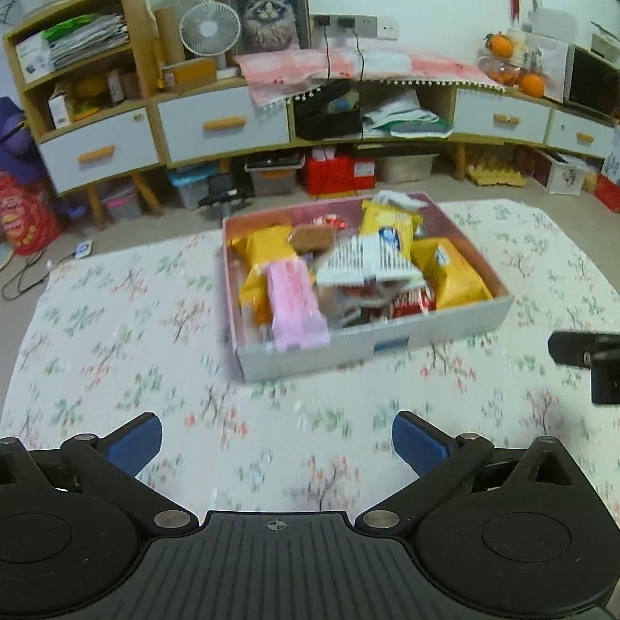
Compute the depth of the yellow snack packet near (456, 283) in camera coordinates. Measure in cm.
=> 28.8 cm
What would you say the width of the pink snack packet near (299, 325) is (cm)?
=> 3.5 cm
For this image, determine the depth of the pink box near (259, 360). Measure in cm.
=> 27.1 cm
Find the depth of the pink snack packet near (299, 325). Measure in cm.
=> 25.8 cm
